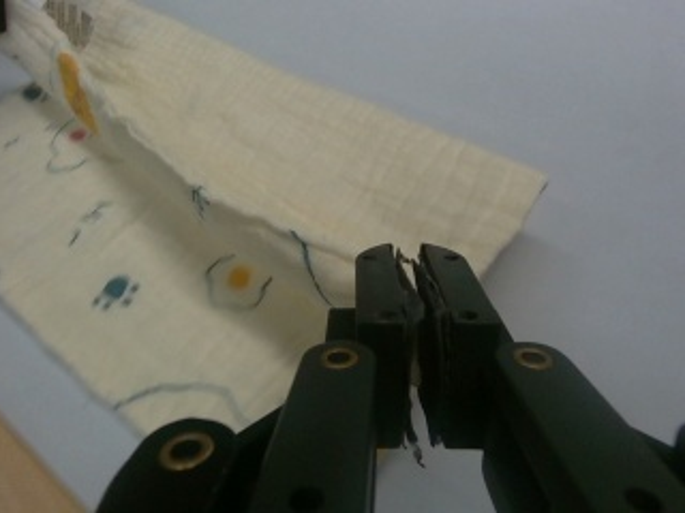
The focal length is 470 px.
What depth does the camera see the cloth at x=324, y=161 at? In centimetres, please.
Around 22.3 centimetres.
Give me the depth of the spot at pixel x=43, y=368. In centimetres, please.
Approximately 18.4 centimetres.
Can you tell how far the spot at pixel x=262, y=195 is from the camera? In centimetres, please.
I'd say 21.2 centimetres.
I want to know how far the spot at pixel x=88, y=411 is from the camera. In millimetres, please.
Somewhere near 173 millimetres.
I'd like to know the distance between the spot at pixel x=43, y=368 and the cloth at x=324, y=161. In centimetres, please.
Close to 14.4 centimetres.
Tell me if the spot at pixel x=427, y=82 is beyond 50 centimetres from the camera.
No
